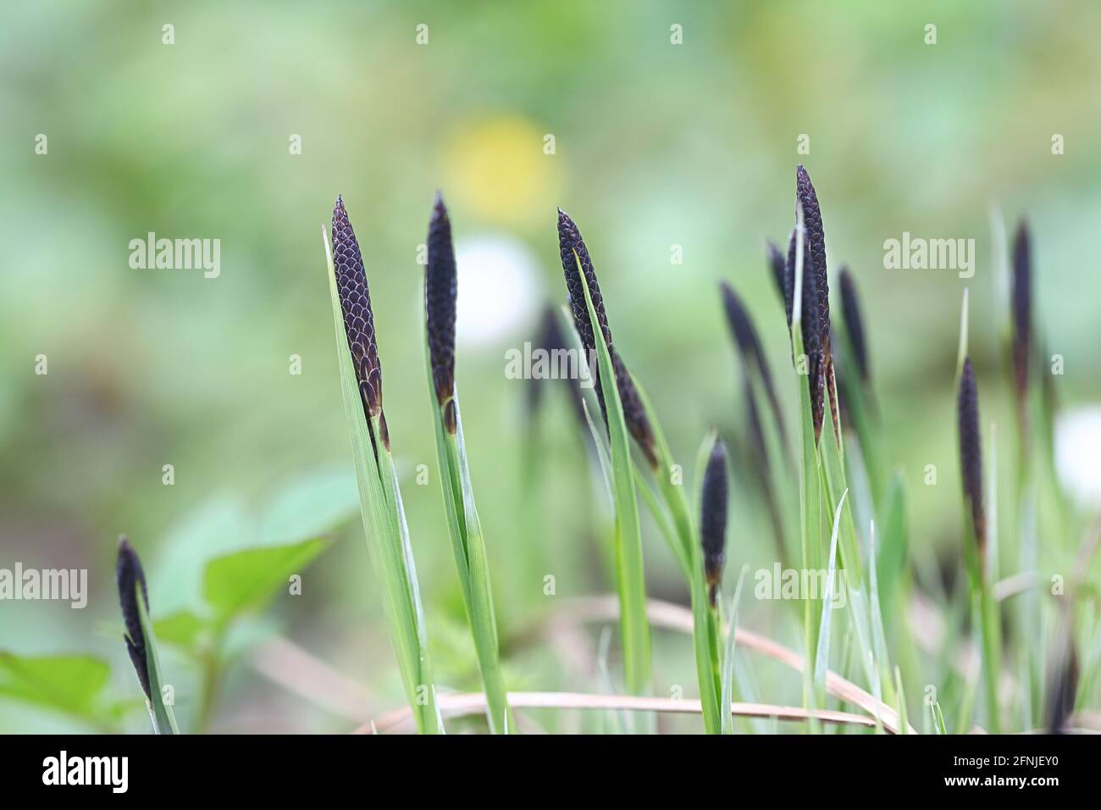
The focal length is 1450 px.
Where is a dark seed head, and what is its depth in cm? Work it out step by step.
Location: (814, 301)
Endpoints: (800, 164), (816, 440)
Size in pixels = √((816 - 800)² + (440 - 164)²) = 276 px
Physical size ≈ 2.7 cm
Depth = focal length × physical size / size in pixels = 1450 × 2.7 / 276 = 14.2 cm
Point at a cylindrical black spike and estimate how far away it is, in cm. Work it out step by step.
Location: (356, 310)
Endpoints: (337, 197), (373, 440)
Size in pixels = √((373 - 337)² + (440 - 197)²) = 246 px
Physical size ≈ 2.4 cm
Depth = focal length × physical size / size in pixels = 1450 × 2.4 / 246 = 14.1 cm
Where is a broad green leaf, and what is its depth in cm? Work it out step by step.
Location: (253, 576)
Endpoints: (206, 600), (325, 541)
Size in pixels = √((325 - 206)² + (600 - 541)²) = 133 px
Physical size ≈ 1.6 cm
Depth = focal length × physical size / size in pixels = 1450 × 1.6 / 133 = 17.4 cm
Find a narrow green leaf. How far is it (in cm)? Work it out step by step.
Location: (388, 535)
Endpoints: (322, 230), (432, 733)
Size in pixels = √((432 - 322)² + (733 - 230)²) = 515 px
Physical size ≈ 5.1 cm
Depth = focal length × physical size / size in pixels = 1450 × 5.1 / 515 = 14.4 cm
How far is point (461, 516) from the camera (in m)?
0.144
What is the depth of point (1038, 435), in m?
0.189
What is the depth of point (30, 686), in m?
0.175
